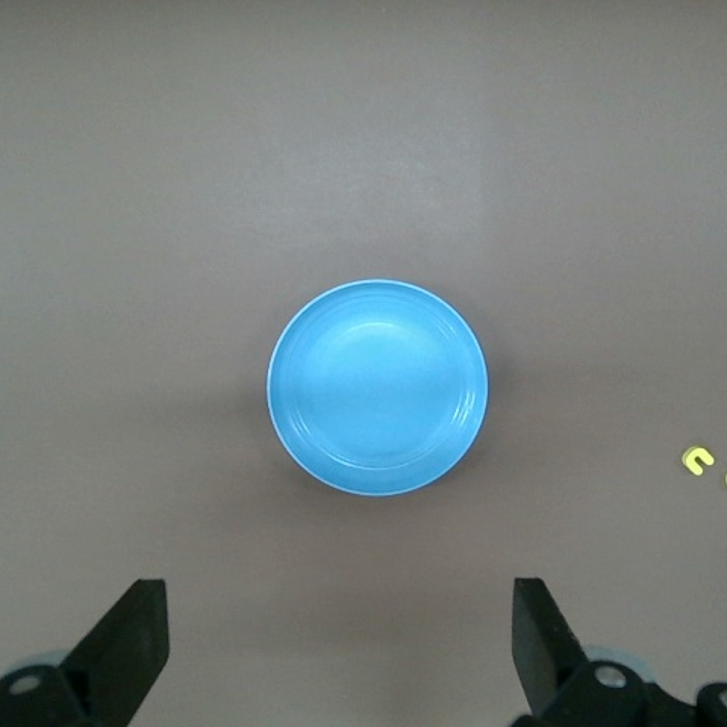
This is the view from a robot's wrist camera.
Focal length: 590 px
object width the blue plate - 20 centimetres
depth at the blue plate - 54 centimetres
